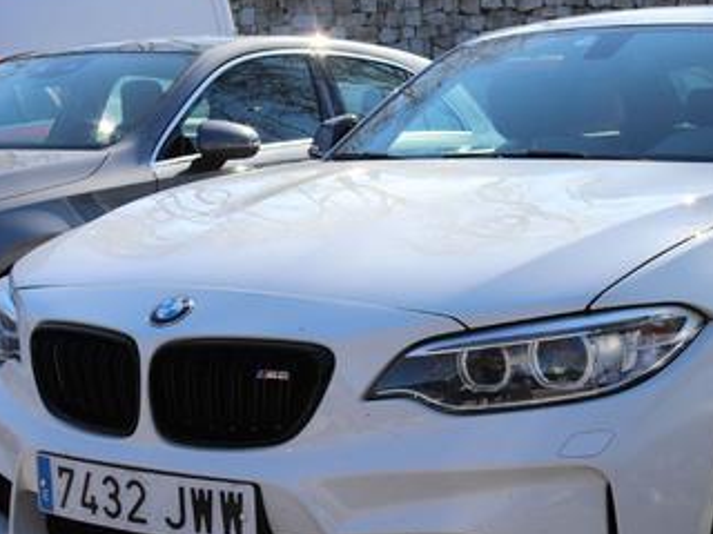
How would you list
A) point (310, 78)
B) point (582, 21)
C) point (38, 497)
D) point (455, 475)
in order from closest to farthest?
point (455, 475)
point (38, 497)
point (582, 21)
point (310, 78)

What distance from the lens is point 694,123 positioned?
3955 millimetres

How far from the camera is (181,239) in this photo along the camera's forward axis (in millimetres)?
3417

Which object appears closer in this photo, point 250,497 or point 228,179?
point 250,497

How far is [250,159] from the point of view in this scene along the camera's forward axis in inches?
242

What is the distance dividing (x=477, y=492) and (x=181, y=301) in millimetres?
758

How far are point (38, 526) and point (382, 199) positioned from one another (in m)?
1.11

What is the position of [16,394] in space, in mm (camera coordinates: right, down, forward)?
(-737, 280, 3265)

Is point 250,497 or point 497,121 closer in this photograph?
point 250,497

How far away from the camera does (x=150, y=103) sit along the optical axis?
5.90m

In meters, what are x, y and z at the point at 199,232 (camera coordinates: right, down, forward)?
(-0.36, -0.08, 3.46)

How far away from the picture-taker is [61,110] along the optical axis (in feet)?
19.7

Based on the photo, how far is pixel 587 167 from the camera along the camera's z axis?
12.3ft

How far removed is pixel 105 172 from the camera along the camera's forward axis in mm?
5485

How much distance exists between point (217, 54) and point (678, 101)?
2.62 m

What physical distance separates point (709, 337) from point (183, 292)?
3.49ft

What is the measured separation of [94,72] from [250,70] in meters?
0.63

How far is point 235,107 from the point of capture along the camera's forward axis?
613cm

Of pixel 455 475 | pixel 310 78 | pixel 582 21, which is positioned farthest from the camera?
pixel 310 78

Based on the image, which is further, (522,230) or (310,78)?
(310,78)

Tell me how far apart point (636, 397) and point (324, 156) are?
7.17 ft

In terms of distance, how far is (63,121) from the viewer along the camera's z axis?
5.93 metres

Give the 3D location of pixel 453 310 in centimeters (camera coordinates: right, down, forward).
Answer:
(18, 8, 278)
